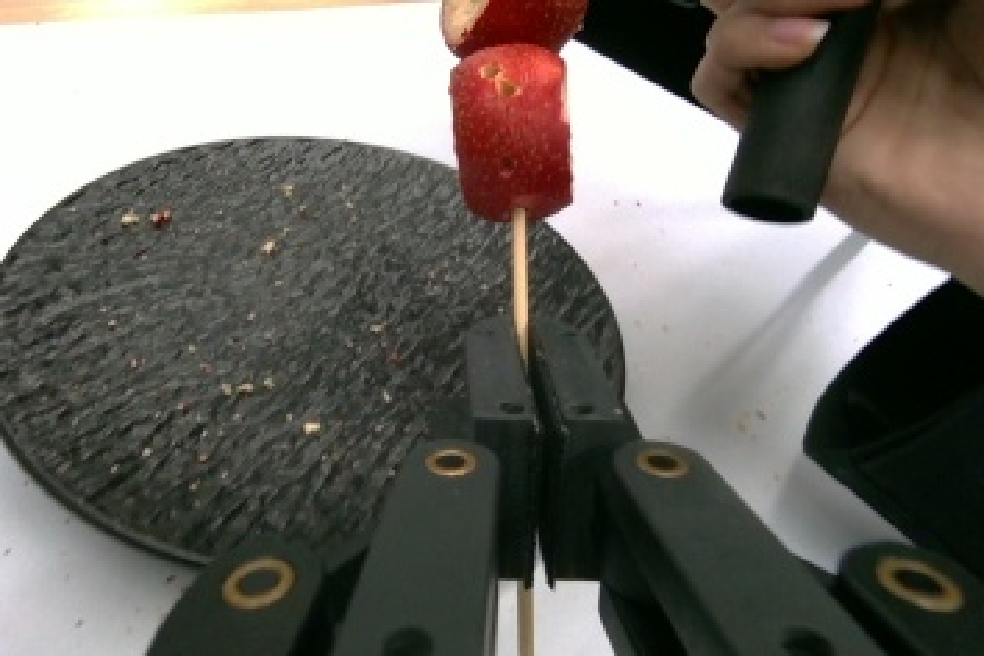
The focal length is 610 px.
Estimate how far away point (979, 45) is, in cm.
14.2
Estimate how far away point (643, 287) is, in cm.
29.3
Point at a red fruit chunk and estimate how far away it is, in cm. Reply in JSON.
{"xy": [510, 109], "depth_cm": 9.5}
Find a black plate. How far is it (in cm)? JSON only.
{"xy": [218, 346], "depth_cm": 19.8}
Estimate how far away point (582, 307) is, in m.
0.238
